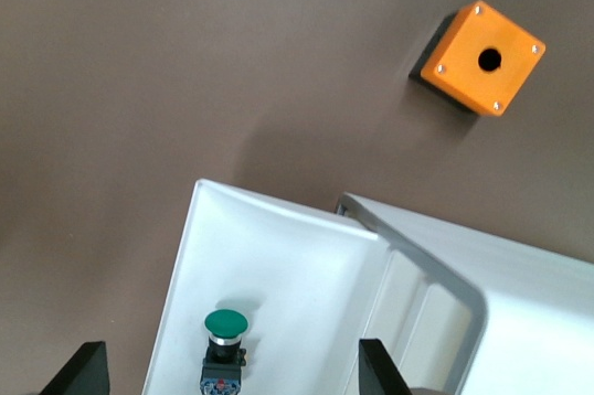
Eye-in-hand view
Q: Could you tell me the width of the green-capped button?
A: 3.7 cm.
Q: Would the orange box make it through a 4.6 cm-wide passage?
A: No.
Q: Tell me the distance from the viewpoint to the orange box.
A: 38.2 cm.
